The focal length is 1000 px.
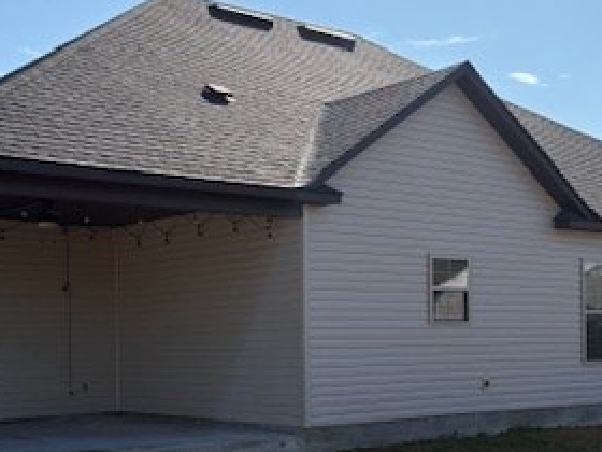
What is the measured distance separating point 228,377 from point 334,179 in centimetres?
281

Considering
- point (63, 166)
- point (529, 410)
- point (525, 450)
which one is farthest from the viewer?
point (529, 410)

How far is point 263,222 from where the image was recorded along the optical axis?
1195 centimetres

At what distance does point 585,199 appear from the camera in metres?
15.2

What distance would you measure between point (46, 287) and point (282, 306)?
411 cm

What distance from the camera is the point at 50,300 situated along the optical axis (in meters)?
14.0

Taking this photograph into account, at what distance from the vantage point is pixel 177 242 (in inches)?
532

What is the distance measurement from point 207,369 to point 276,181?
292 cm

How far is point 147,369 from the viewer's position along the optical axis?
546 inches

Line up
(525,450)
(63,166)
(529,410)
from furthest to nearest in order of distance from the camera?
(529,410)
(525,450)
(63,166)

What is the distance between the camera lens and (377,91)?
45.6 feet

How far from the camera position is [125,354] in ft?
47.1

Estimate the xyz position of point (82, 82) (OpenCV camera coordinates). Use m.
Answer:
(-2.64, -1.71, 12.40)

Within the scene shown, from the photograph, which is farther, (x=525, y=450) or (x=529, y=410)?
(x=529, y=410)

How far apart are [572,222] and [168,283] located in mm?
5787

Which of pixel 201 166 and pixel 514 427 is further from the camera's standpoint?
pixel 514 427

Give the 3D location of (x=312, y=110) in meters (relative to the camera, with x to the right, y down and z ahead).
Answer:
(0.17, -1.62, 14.37)

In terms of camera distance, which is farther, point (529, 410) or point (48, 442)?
point (529, 410)

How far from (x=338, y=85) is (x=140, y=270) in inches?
173

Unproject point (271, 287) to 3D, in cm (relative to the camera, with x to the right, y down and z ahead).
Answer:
(-34, 73, 1175)

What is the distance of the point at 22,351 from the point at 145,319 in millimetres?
1704

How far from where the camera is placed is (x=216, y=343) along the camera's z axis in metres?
12.6

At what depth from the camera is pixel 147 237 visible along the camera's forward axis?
46.2 ft
